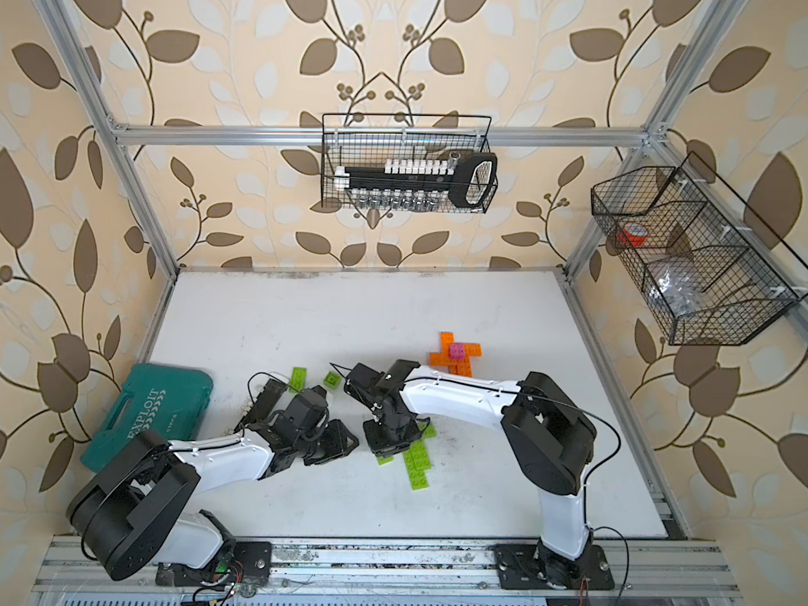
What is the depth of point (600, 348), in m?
1.11
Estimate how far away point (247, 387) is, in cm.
78.5
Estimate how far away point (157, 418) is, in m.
0.89
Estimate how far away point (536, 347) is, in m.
1.05
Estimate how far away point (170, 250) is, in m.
1.22
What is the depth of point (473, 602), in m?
0.72
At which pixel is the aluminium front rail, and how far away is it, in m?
(97, 566), 0.764 m
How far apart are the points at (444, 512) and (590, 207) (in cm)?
70.2
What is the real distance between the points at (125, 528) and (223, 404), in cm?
53.9
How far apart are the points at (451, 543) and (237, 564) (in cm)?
39.2
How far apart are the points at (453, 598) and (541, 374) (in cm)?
46.3
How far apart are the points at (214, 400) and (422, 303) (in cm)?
58.8
